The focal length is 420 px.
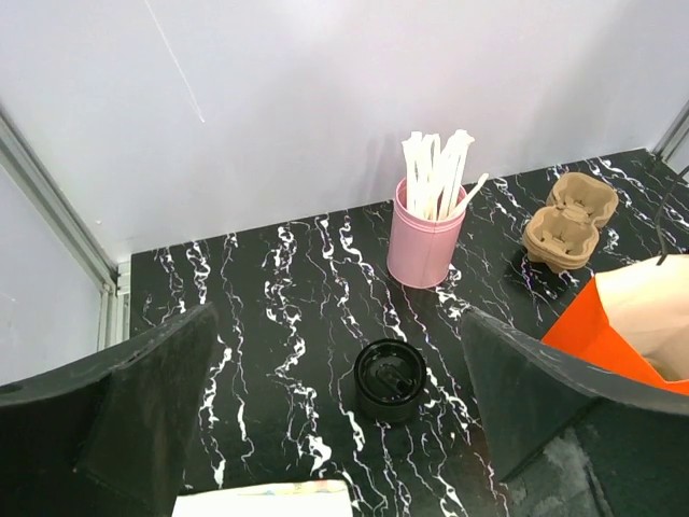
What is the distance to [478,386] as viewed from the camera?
0.13 meters

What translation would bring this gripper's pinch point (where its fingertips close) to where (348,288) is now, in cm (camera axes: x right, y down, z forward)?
(0.6, 2.3, 54.5)

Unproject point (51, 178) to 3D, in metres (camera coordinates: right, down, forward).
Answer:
(-0.415, -0.119, 0.585)

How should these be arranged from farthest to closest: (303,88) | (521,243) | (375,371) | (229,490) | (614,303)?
(521,243) > (303,88) > (375,371) > (229,490) > (614,303)

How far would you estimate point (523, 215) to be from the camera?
0.80 m

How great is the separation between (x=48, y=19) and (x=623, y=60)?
2.837 feet

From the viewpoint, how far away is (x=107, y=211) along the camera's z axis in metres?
0.66

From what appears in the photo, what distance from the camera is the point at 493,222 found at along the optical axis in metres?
0.79

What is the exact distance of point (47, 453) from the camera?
0.207 feet

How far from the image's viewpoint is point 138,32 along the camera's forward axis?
48.4cm

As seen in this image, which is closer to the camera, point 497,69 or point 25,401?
point 25,401

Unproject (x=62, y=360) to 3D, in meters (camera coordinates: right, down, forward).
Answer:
(-0.364, 0.126, 0.534)

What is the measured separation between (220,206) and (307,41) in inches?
12.00

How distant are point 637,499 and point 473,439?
1.732 feet

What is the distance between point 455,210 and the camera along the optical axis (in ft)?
1.95

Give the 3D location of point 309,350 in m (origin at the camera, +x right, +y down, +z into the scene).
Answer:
(-0.054, 0.130, 0.622)

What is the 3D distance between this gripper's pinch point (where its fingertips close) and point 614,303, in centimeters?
39.5

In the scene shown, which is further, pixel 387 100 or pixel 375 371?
pixel 387 100

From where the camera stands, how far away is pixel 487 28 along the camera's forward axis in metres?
0.61

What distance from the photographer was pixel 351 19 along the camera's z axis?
0.54m

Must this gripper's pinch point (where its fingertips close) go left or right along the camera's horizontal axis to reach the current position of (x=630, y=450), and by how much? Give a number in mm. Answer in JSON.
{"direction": "right", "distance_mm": 45}

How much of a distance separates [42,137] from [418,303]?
0.58 m

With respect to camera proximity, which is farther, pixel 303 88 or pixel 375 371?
pixel 303 88

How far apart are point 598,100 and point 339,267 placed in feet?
1.93

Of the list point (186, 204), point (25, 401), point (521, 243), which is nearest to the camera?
point (25, 401)

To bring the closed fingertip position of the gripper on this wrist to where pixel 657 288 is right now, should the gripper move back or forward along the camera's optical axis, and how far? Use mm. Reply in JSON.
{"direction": "forward", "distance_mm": 273}

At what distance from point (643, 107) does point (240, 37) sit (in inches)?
31.53
